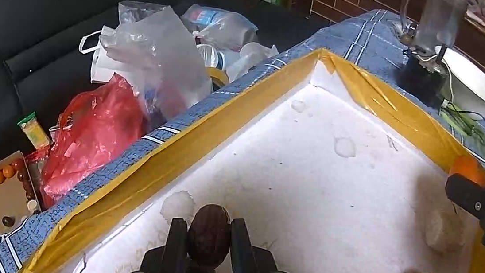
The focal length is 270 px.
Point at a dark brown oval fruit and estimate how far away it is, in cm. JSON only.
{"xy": [209, 231], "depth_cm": 11.5}
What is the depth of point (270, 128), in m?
0.218
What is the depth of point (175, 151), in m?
0.157
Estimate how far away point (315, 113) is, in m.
0.234
